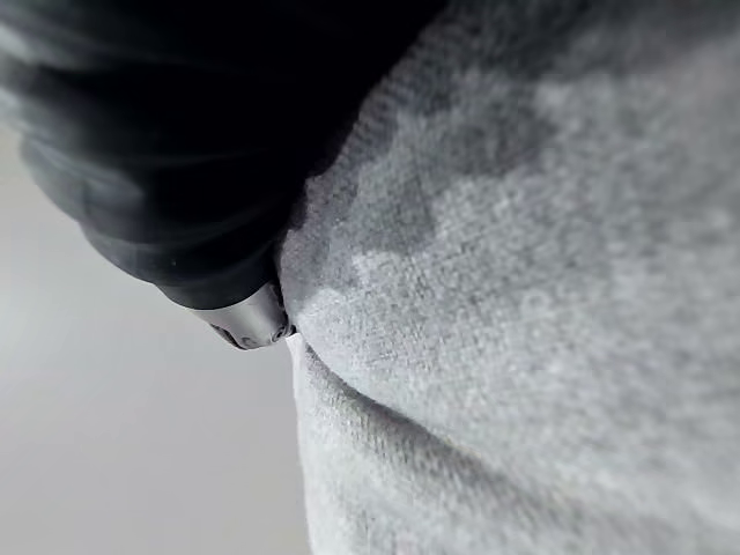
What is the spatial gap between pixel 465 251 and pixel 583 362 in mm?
21

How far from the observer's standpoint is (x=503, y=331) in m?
0.050

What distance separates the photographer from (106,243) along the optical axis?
0.208 feet

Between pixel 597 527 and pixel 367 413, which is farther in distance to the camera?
pixel 367 413

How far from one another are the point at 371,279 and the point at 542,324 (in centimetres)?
2.8

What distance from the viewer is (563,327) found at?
0.045 m

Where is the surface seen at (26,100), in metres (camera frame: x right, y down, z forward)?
(-0.038, -0.022, 0.039)

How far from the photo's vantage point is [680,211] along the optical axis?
0.118 feet

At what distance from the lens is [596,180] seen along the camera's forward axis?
0.132 feet

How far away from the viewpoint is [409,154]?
0.053 meters

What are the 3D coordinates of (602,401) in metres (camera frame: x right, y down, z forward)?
(0.030, 0.014, 0.043)

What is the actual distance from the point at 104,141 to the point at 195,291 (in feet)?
0.119

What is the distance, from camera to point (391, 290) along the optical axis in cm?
6.1

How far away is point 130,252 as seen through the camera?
0.213 feet

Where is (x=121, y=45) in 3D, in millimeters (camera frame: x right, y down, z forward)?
(-23, -24, 33)

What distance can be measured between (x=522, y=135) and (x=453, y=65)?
1.4 centimetres

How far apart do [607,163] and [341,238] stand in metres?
0.040

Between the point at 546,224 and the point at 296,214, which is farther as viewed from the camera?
the point at 296,214

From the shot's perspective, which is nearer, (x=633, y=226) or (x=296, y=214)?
(x=633, y=226)

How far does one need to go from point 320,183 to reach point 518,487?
60 mm

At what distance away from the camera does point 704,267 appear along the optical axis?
3.5cm
